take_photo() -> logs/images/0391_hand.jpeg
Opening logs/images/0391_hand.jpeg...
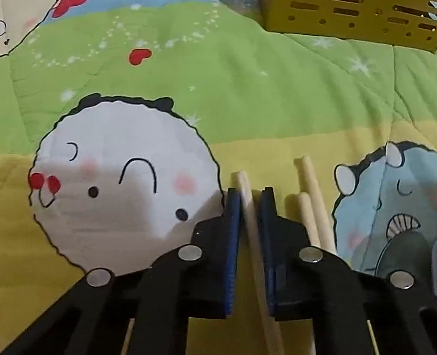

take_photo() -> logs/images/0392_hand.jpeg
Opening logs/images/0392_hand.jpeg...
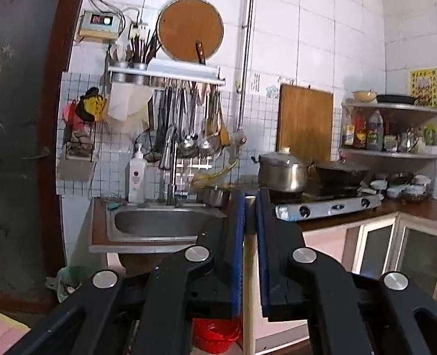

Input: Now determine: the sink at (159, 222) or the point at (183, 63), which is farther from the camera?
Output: The point at (183, 63) sits farther back.
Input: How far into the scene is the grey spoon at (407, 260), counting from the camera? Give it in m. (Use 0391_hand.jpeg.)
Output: 0.11 metres or so.
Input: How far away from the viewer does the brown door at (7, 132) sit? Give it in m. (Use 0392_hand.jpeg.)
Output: Its depth is about 1.18 metres.
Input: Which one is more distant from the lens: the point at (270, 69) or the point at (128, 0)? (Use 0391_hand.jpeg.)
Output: the point at (128, 0)
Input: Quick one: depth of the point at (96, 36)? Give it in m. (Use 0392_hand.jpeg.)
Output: Roughly 1.21 metres.
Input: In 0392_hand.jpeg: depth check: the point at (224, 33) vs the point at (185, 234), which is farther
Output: The point at (224, 33) lies farther out.
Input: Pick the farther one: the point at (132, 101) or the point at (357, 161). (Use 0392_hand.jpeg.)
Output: Looks like the point at (357, 161).
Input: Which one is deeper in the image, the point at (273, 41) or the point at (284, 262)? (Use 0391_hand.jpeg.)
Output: That's the point at (273, 41).
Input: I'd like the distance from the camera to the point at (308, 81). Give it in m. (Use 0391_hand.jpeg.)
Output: Estimated at 0.16 metres.
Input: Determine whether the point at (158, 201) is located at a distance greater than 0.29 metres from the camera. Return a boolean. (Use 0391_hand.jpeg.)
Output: False
